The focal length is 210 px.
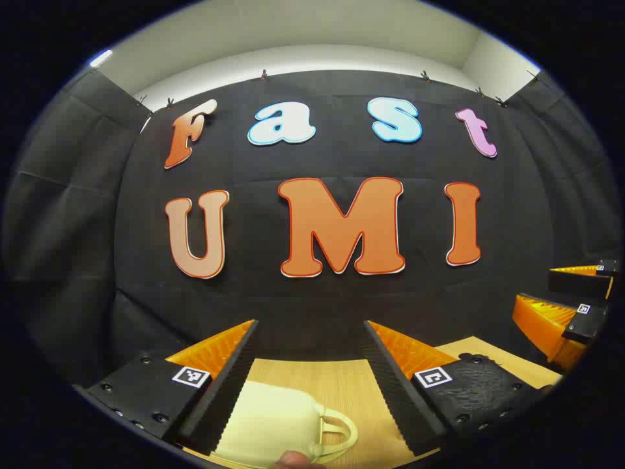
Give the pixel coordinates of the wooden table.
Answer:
[350,383]

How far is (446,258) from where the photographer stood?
0.448 metres

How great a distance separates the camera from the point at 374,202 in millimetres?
459

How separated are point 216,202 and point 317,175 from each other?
0.263 meters

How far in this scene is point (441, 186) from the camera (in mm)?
453

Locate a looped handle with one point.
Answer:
[349,433]

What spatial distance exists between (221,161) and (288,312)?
0.474 m

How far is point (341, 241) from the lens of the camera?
0.463 meters

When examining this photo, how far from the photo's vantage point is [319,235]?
1.520 ft

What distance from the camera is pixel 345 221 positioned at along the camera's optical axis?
0.462 metres

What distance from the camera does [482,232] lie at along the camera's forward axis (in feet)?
1.448

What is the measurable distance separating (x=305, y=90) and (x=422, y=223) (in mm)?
522

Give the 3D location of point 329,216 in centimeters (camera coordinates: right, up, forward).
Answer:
(3.7, 4.6, 46.4)

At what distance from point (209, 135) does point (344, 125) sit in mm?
377

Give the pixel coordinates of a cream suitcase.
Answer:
(269, 426)

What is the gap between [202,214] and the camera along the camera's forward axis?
49.1cm

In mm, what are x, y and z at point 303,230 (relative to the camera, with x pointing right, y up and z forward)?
(-21, 11, 466)
